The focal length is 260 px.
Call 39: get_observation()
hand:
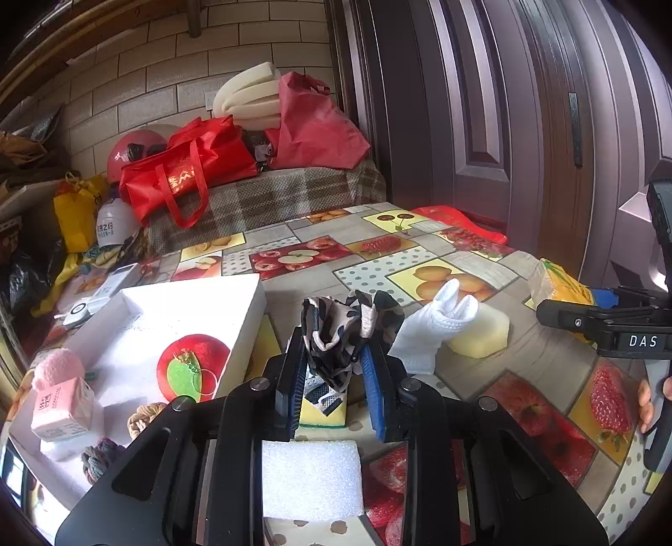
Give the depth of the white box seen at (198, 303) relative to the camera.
Approx. 301mm.
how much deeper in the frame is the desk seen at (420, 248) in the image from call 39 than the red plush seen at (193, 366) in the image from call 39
Approx. 251mm.
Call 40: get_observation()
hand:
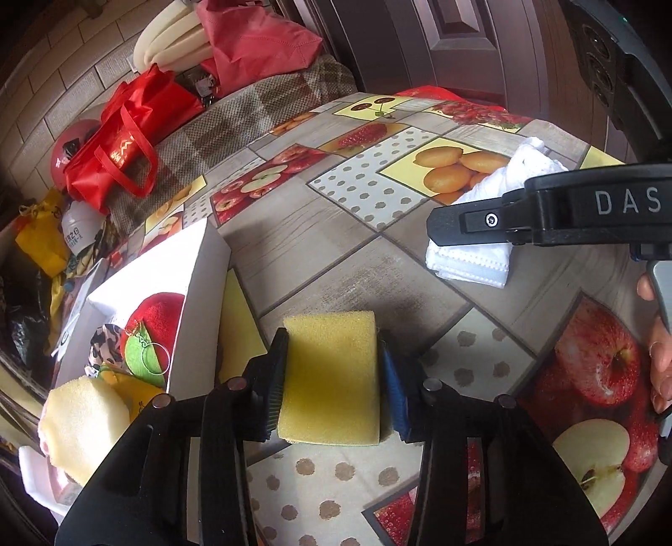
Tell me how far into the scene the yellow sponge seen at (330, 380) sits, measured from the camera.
Approx. 97mm.
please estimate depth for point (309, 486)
Approx. 88mm.
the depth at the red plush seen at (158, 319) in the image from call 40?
Approx. 125mm.
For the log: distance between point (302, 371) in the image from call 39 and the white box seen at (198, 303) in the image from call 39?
Approx. 265mm.
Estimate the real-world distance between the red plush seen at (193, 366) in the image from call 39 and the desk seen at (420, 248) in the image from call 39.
Approx. 364mm.
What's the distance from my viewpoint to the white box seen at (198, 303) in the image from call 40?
Approx. 151mm.
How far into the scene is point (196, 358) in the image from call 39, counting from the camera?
Approx. 161mm.
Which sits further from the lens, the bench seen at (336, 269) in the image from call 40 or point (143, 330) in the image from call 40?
The bench seen at (336, 269) in the image from call 40.
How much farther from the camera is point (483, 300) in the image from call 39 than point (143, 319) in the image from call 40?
141mm.
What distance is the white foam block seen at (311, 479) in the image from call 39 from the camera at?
Approx. 109mm.
